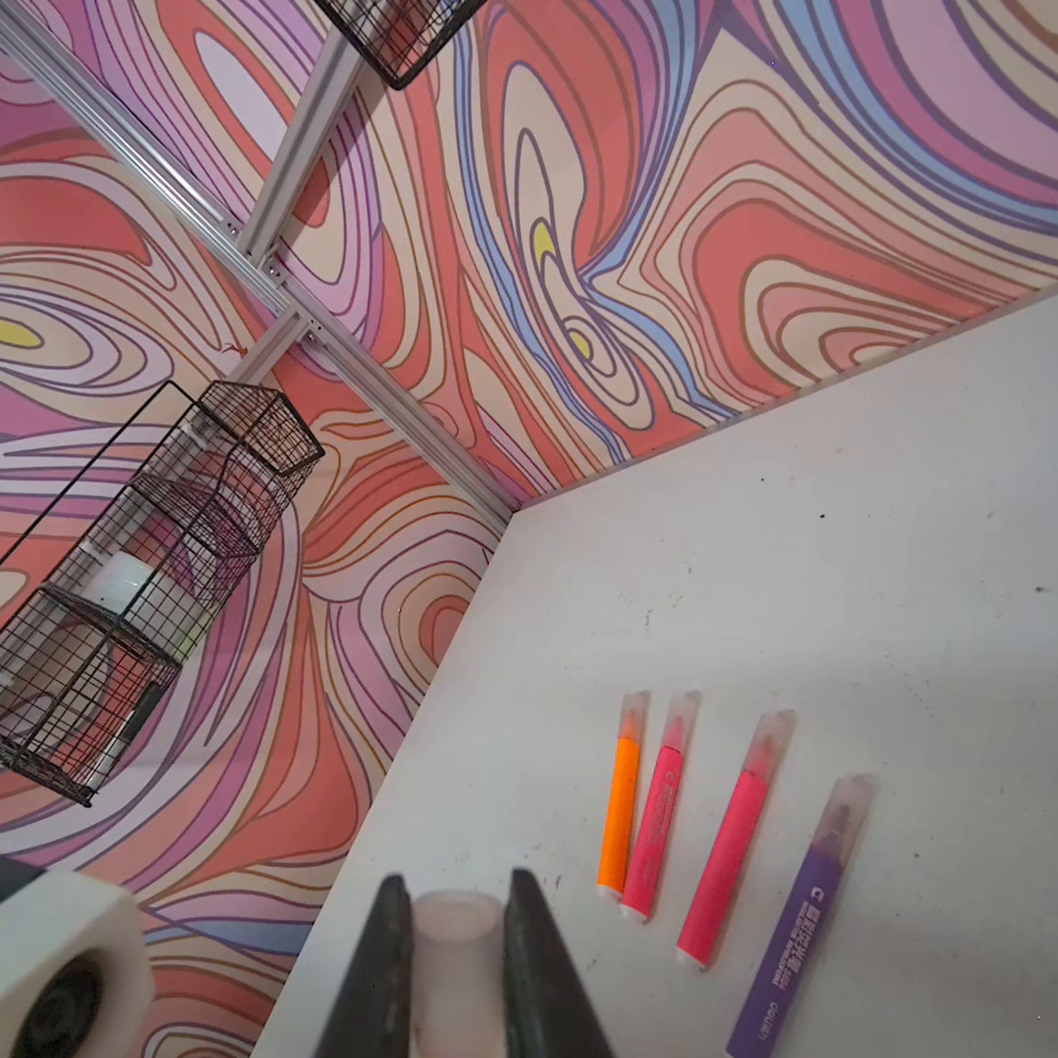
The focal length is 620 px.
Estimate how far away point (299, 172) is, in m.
0.63
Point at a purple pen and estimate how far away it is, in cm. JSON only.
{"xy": [802, 926], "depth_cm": 28.9}
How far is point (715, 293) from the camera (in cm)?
55.0
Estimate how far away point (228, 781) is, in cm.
66.6
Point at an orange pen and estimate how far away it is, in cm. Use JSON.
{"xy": [617, 833], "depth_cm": 39.7}
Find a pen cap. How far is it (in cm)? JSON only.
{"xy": [772, 741], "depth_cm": 35.7}
